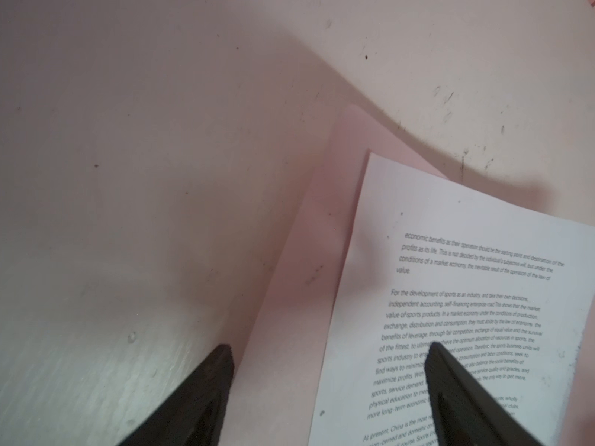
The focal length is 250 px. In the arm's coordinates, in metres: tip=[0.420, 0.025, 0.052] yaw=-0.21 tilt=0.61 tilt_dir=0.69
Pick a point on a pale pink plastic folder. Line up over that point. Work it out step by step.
Pale pink plastic folder: at (280, 383)
Where the gripper would land: (292, 322)
Error right in the picture: about -0.007 m
Error up in the picture: about -0.030 m
Picture right, in the arm's axes = (cos(yaw), sin(yaw)) = (cos(-0.21), sin(-0.21)) = (0.978, -0.208)
Picture up, in the arm's axes = (-sin(yaw), cos(yaw)) = (0.208, 0.978)
Move = error right * picture right + error up * picture up = -0.007 * (0.978, -0.208) + (-0.030) * (0.208, 0.978) = (-0.013, -0.028) m
Target = tip + move = (0.420, 0.025) + (-0.013, -0.028) = (0.407, -0.003) m
Distance to move = sqrt((-0.013)^2 + (-0.028)^2) = 0.031 m
Lined up already (within 0.02 m)? 0.031 >= 0.02, so no
